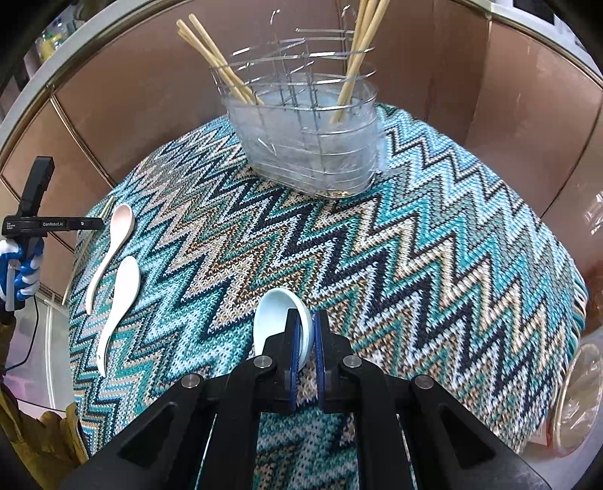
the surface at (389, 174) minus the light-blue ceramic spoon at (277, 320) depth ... 0.091 metres
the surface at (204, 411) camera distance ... 0.054 metres
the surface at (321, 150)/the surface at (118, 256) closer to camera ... the surface at (321, 150)
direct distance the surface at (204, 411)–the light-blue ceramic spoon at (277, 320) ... 0.078 metres
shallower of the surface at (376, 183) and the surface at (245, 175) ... the surface at (376, 183)
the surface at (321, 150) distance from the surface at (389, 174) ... 0.097 metres
